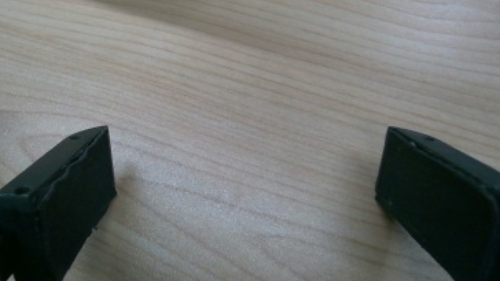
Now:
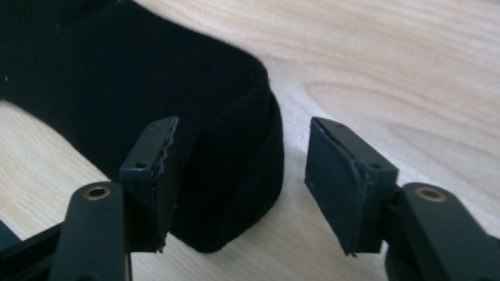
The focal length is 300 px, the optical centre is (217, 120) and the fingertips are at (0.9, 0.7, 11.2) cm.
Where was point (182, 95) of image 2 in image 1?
out of view
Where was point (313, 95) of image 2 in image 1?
[29, 151]
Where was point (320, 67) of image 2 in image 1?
[45, 117]
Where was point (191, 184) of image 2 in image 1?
out of view
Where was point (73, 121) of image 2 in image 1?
out of view
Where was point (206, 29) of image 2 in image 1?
out of view
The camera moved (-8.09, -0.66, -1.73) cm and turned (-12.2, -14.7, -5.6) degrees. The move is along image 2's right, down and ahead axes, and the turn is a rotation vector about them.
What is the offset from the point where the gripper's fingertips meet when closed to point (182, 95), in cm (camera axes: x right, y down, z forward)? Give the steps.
Same point in image 1: out of view, so can't triangulate
Depth by eye ≈ 14.2 cm
Right of the camera = (x - centre x) × depth / focal length = (182 - 217) × 14.2 / 300 = -1.7 cm
Down from the camera = (y - centre y) × depth / focal length = (95 - 120) × 14.2 / 300 = -1.2 cm
Offset = (right, down, depth) - fingertips = (-1.7, -1.2, 14.2) - (0.9, 0.7, 11.2) = (-2.6, -1.9, 3.0) cm
Between the fingers? no
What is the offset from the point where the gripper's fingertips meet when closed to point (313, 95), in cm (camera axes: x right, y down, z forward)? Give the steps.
Same point in image 1: (29, 151)
Lens distortion: small
Corrected for the turn = (29, 151) rotated by (12.2, 14.7, 5.6) degrees = (124, 74)
Disparity in x = 124 - 313 = -189 px
Pixels from centre = 124 - 217 = -93 px
Depth = (focal length × move right - pixels from centre × move ahead) / disparity = (300 × (-8.09) - (-93) × (-1.73)) / (-189) = (-2427 - 160.89) / (-189) = -2587.89 / (-189) = 13.7 cm
Right of the camera = (x - centre x) × depth / focal length = (313 - 217) × 13.7 / 300 = 4.4 cm
Down from the camera = (y - centre y) × depth / focal length = (95 - 120) × 13.7 / 300 = -1.1 cm
Offset = (right, down, depth) - fingertips = (4.4, -1.1, 13.7) - (0.9, 0.7, 11.2) = (3.5, -1.8, 2.5) cm
Between the fingers? no
